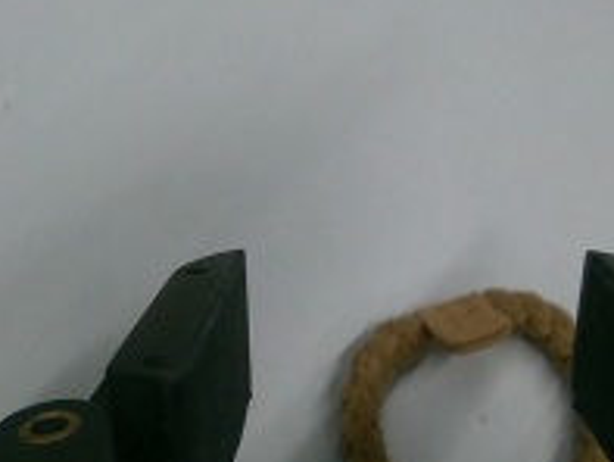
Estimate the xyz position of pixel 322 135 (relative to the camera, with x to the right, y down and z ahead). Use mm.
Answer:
(4, -23, 169)

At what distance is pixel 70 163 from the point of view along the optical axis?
16.0 centimetres

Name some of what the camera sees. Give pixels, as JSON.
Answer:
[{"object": "braided tan ring", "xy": [481, 432]}]

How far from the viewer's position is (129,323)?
14.4 centimetres

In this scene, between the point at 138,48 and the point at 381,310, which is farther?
the point at 138,48

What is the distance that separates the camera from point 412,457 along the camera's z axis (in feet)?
0.44

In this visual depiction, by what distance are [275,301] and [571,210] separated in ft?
0.25

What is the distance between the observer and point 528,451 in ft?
0.45

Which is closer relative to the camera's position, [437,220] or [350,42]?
[437,220]

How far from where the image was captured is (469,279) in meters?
0.15

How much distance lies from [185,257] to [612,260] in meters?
0.09

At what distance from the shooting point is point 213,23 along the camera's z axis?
181 millimetres

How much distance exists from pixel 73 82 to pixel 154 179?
34 millimetres

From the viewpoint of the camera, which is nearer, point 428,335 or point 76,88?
point 428,335

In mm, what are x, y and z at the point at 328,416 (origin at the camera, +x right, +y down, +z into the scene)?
(5, 38, 138)

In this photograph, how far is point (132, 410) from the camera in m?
0.07

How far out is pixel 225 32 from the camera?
180 millimetres

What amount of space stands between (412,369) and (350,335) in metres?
0.01
